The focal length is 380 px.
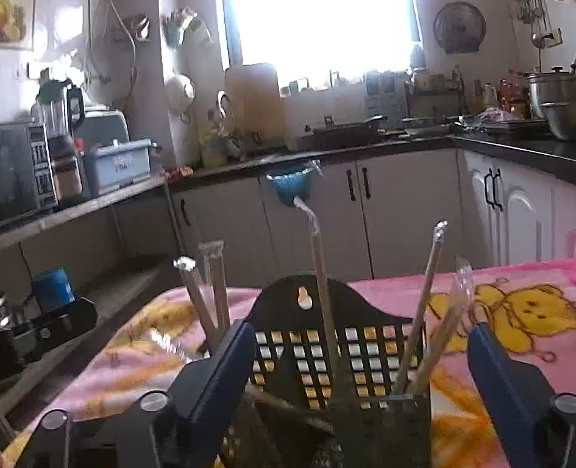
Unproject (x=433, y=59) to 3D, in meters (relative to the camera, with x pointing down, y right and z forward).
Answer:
(-0.940, 0.738, 1.727)

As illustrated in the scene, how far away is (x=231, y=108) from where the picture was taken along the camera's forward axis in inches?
75.44

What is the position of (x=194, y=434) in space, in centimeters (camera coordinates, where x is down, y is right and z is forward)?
(4.2, -2.2, 7.1)

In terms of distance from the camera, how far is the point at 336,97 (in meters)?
1.933

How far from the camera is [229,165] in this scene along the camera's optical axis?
1.840 meters

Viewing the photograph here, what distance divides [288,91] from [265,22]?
0.485 metres

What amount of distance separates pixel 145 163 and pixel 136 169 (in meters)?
0.070

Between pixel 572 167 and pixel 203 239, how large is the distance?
4.876 ft

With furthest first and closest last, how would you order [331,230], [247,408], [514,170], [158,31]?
1. [158,31]
2. [331,230]
3. [514,170]
4. [247,408]

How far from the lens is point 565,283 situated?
0.434 metres

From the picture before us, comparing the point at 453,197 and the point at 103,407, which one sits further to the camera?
the point at 453,197

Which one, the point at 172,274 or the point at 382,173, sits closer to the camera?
the point at 382,173

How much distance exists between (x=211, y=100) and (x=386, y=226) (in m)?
1.248

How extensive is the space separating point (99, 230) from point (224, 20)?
1397mm

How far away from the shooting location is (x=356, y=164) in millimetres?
1449

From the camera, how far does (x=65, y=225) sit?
1.444 metres

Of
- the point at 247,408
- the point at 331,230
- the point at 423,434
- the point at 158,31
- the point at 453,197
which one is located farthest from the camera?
the point at 158,31

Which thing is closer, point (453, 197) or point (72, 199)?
point (72, 199)

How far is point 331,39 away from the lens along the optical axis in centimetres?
192.2

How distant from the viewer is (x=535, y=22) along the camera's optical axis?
1.280 m

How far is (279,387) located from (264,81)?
194.7 centimetres

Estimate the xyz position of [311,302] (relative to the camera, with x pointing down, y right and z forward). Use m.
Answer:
(0.051, 0.017, 0.276)

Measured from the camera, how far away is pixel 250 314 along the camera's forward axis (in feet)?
0.979
